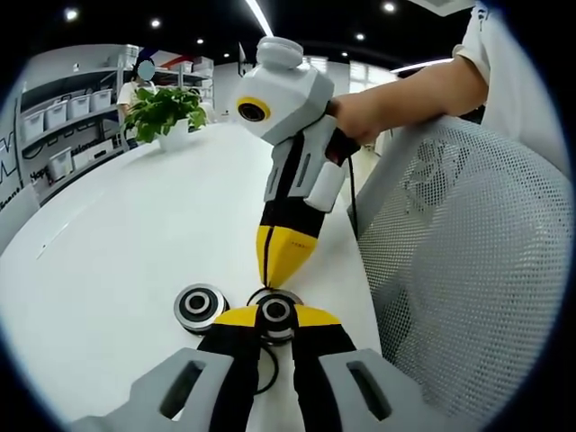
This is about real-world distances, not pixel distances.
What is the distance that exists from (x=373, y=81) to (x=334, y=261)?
6.416 meters

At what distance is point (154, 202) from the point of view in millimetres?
291

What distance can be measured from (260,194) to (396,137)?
23.4 cm

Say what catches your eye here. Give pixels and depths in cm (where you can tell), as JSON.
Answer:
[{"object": "wheel", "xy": [274, 310], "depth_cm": 12.4}, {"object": "thin black rubber ring", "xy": [267, 371]}]

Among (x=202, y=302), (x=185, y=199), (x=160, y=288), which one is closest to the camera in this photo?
(x=202, y=302)

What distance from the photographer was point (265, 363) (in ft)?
0.338

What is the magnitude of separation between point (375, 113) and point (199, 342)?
0.257 metres

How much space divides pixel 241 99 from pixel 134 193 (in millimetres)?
366

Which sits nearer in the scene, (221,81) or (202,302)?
(202,302)

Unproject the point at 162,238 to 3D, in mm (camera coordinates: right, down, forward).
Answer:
(-158, 25, 210)

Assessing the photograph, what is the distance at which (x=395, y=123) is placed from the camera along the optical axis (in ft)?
0.565

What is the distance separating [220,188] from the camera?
13.09 inches

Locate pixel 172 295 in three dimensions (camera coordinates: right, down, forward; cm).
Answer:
(-10.2, 7.0, 14.2)

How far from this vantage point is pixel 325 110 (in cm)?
13.0

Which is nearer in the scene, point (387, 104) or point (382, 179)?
point (387, 104)

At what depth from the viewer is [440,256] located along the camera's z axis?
12.9cm

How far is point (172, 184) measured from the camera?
356mm

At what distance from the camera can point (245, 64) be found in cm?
149.5
